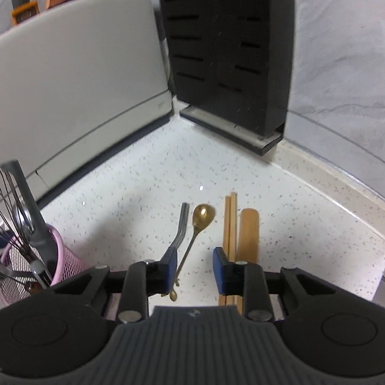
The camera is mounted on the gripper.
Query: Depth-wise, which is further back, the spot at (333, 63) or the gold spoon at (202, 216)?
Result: The gold spoon at (202, 216)
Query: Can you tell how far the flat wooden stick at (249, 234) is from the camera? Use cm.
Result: 23 centimeters
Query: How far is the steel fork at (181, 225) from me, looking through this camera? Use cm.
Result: 26 centimeters
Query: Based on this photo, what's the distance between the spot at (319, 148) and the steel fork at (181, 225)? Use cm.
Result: 19 centimeters
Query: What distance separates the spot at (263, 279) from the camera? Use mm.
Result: 77 millimeters
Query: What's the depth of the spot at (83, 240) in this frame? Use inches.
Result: 10 inches
